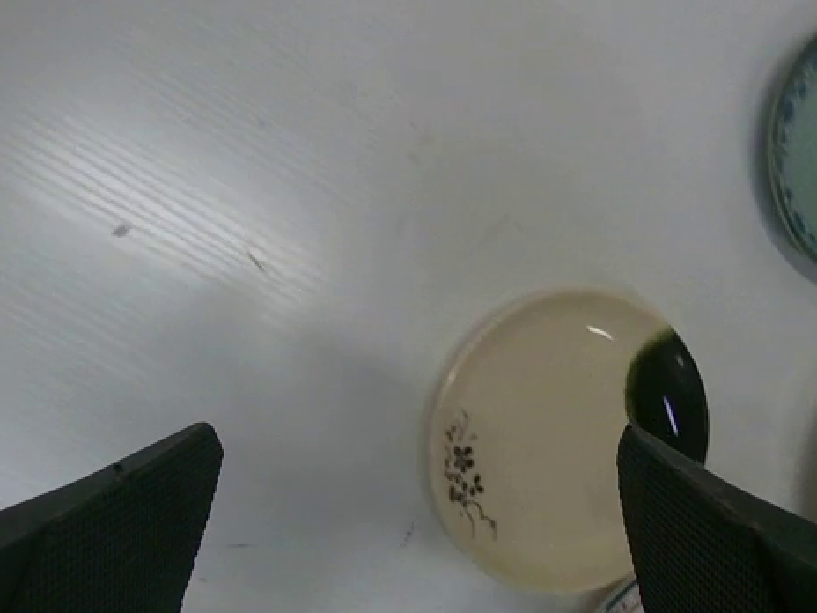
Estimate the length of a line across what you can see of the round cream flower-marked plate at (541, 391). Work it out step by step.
Actual span ≈ 15.0 cm
Edges: (479, 564), (645, 306)
Apparent span = √((645 - 479)² + (564 - 306)²) = 307 px
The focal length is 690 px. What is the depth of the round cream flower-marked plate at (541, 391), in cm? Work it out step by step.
Depth = focal length × actual span / apparent span = 690 × 15.0 / 307 = 33.7 cm
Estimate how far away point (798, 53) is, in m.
0.361
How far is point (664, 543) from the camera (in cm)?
11.5
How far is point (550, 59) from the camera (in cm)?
33.1
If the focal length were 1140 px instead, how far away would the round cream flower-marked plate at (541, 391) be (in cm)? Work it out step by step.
Depth = focal length × actual span / apparent span = 1140 × 15.0 / 307 = 55.7 cm
